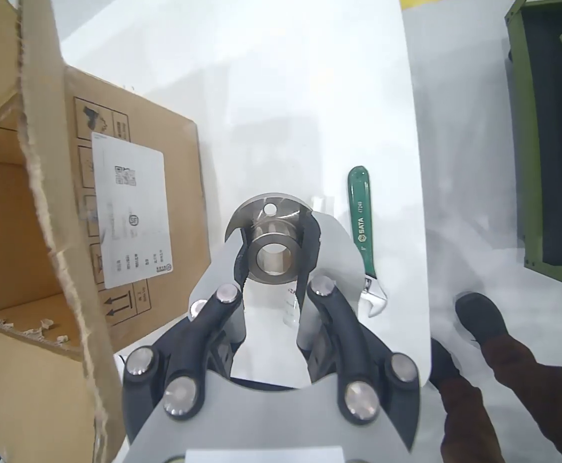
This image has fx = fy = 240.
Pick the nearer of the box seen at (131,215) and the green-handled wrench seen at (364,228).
The box

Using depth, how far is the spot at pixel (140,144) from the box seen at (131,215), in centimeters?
6.8 centimeters

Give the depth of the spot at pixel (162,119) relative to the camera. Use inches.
9.7 inches

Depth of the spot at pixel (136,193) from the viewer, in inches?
8.3 inches

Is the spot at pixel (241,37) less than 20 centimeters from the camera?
Nope

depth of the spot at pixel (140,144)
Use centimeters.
21.7 centimeters

